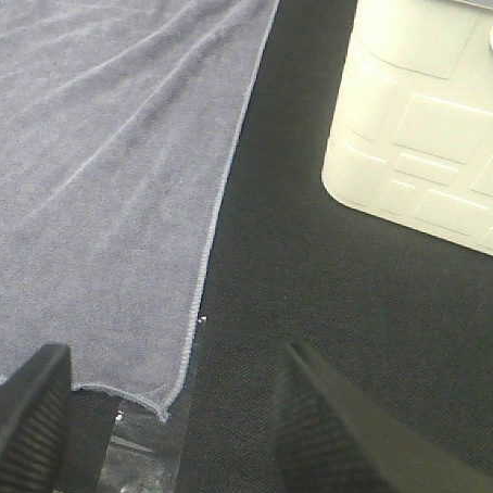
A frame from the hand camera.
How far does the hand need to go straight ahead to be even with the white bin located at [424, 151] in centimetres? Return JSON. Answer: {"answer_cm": 25.4}
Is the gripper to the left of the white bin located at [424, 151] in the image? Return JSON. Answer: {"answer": true}
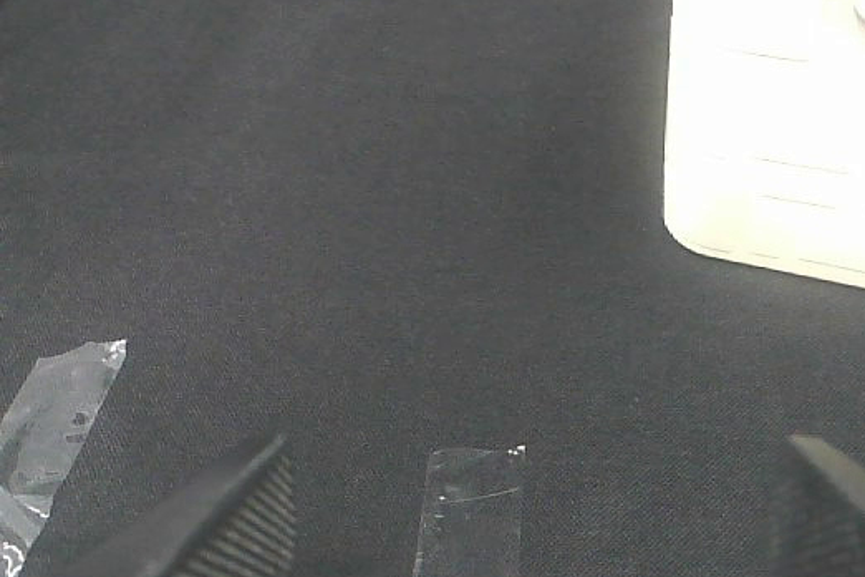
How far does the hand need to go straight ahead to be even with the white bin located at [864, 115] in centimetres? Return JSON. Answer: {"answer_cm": 25.2}
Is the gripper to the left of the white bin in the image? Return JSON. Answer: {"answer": true}
